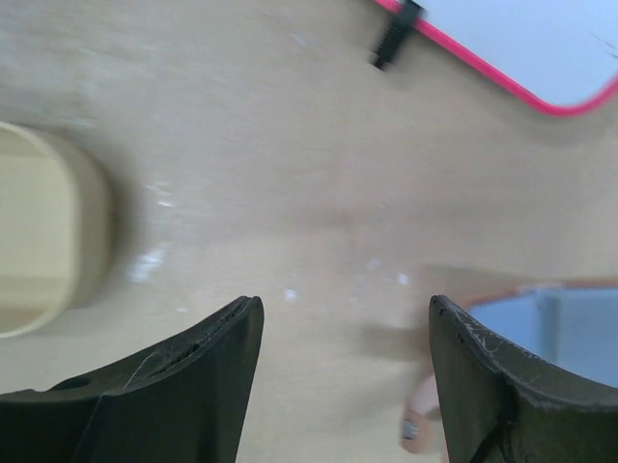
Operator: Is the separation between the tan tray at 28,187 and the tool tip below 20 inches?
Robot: yes
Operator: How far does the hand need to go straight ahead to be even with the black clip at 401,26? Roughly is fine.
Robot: around 15 centimeters
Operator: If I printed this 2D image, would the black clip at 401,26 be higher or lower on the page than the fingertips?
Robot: higher
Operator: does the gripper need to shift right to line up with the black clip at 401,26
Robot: yes
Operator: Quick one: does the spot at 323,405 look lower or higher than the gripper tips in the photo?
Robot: lower
